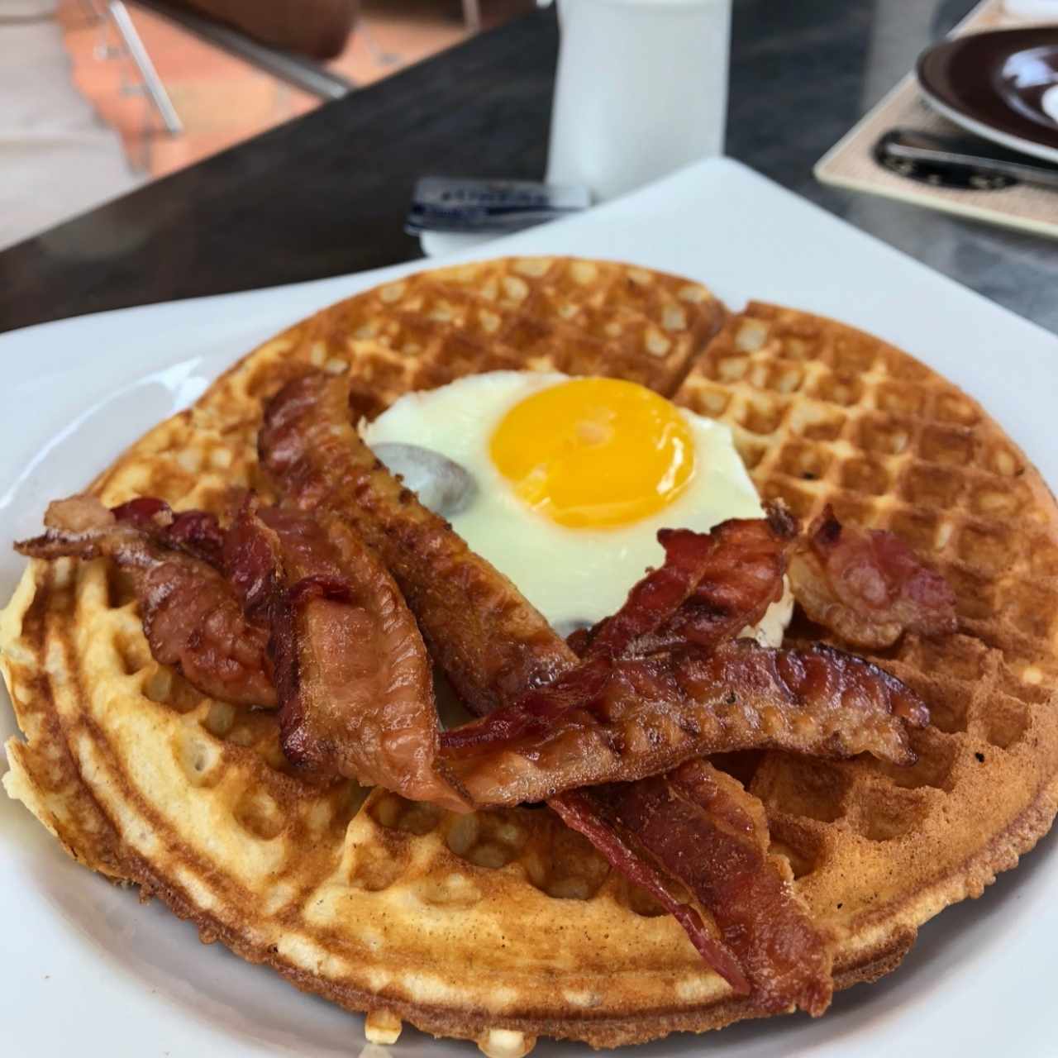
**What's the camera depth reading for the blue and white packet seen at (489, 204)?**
45.4 cm

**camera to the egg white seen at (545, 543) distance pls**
32.1 cm

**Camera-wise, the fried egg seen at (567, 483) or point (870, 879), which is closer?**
point (870, 879)

